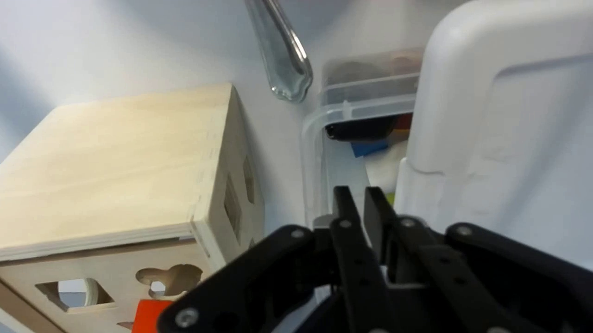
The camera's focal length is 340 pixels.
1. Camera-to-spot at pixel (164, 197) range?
about 17.3 centimetres
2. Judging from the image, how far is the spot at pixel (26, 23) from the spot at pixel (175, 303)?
about 25.3 centimetres
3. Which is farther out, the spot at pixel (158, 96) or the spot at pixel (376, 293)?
the spot at pixel (158, 96)
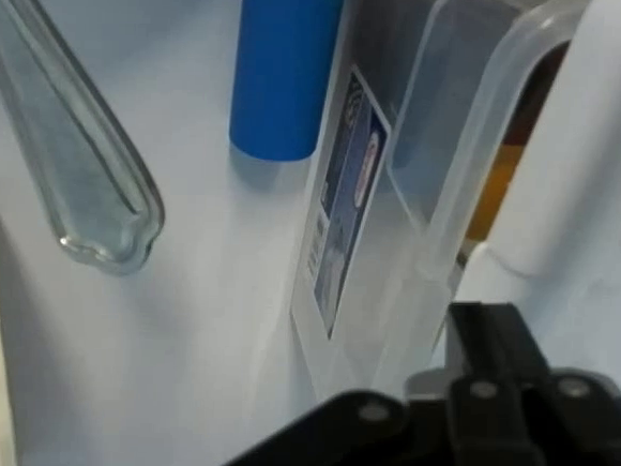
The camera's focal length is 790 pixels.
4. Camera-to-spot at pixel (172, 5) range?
about 24.6 centimetres
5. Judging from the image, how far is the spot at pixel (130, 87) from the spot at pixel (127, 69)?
about 0.7 centimetres
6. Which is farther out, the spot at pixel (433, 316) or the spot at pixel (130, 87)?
the spot at pixel (130, 87)
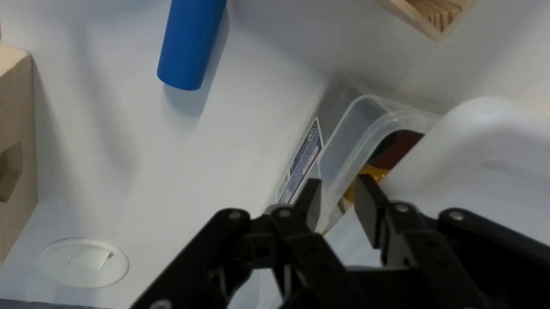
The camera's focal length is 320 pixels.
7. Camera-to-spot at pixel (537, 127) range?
about 13.9 centimetres
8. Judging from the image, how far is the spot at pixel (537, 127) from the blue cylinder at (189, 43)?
about 18.6 centimetres
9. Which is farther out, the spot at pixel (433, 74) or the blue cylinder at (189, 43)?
the spot at pixel (433, 74)
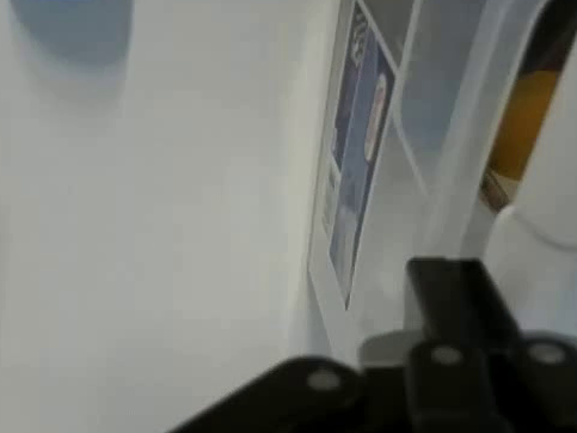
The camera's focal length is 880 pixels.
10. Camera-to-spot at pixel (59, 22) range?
about 24.0 centimetres
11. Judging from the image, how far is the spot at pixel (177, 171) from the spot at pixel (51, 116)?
about 4.5 centimetres
